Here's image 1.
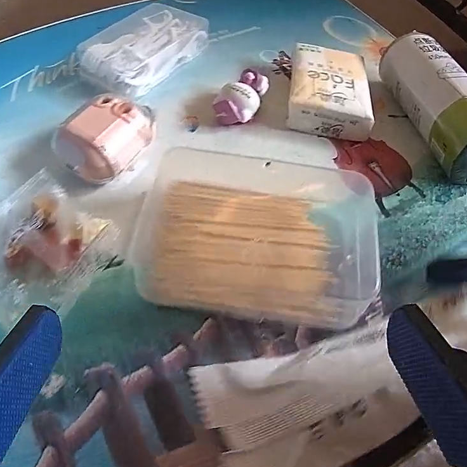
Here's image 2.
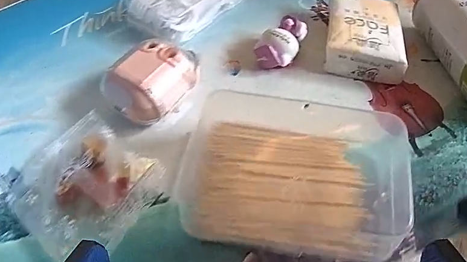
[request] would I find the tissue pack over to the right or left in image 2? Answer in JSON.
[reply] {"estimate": "right"}
